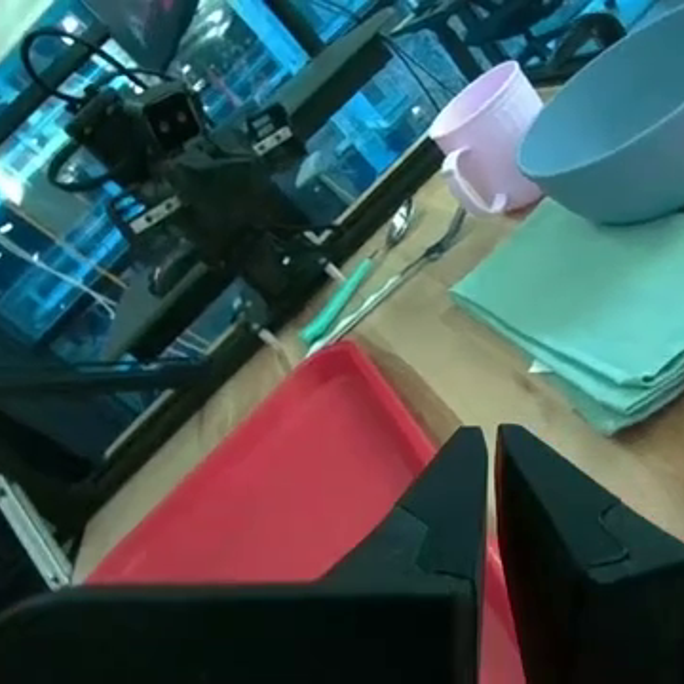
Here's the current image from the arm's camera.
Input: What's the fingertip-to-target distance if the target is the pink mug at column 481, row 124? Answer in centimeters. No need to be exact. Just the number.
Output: 38
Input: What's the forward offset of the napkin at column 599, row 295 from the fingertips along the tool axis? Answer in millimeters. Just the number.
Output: 229
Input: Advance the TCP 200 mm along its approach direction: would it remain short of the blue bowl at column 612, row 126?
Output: yes
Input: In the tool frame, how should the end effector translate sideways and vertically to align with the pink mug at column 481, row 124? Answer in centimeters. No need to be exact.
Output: right 3 and up 5
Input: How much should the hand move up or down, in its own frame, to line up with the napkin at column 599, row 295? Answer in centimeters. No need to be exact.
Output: down 4
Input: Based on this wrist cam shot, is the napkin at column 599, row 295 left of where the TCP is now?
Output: no
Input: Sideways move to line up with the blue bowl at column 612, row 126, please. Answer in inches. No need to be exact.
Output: right 4
